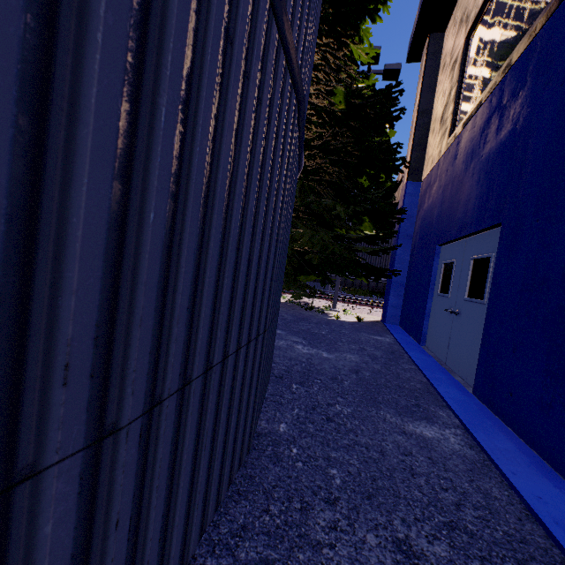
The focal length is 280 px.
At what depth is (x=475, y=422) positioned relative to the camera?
10.5 ft

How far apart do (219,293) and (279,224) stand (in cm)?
103

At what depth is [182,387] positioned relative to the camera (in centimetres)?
107

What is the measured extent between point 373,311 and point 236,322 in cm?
1209

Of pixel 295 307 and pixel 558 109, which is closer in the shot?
pixel 558 109

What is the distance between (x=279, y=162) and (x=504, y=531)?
2.81 m

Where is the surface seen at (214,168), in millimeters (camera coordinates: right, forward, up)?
(-258, 1064, 431)

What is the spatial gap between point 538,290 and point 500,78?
399 centimetres

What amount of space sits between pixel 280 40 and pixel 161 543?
8.00 ft

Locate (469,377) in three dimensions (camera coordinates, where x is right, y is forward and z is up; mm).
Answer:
(2974, 4500, -1512)

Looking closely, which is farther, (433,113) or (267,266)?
(433,113)

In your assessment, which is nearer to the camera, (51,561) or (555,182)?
(51,561)

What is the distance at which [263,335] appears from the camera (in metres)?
2.15

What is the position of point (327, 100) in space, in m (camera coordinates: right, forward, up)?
(1.24, 7.68, 4.96)

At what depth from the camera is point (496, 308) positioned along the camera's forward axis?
3.79m

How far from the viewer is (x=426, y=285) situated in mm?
7227

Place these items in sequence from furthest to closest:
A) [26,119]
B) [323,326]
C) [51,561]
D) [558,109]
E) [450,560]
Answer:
[323,326] > [558,109] > [450,560] > [51,561] > [26,119]

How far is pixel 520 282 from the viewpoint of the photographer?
3.36 meters

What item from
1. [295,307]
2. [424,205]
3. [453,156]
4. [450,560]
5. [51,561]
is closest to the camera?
[51,561]

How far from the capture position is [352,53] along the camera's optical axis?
354 inches

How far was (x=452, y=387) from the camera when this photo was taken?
4.29m

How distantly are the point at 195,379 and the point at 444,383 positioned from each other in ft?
14.8

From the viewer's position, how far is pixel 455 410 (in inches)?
137
